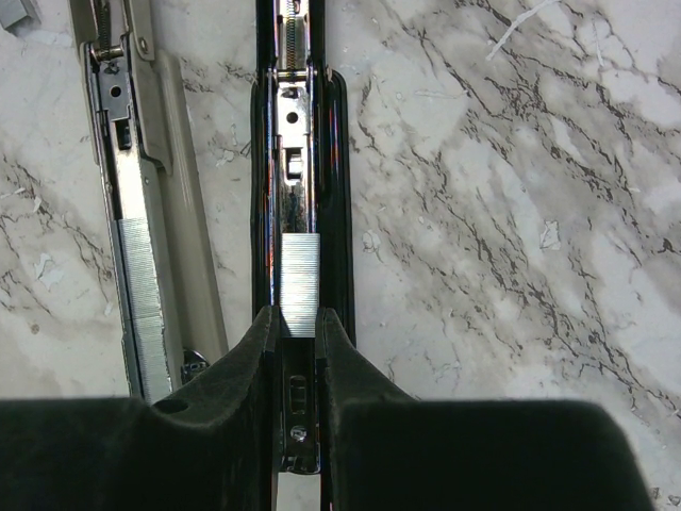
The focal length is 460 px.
sensor-to-point at (x=129, y=464) distance - 3.3cm.
sensor-to-point at (x=491, y=131) distance - 18.1cm.
sensor-to-stapler at pixel (x=300, y=128) distance - 16.7cm.
sensor-to-point at (x=399, y=365) distance - 18.5cm.
sensor-to-point at (x=185, y=237) distance - 17.9cm.
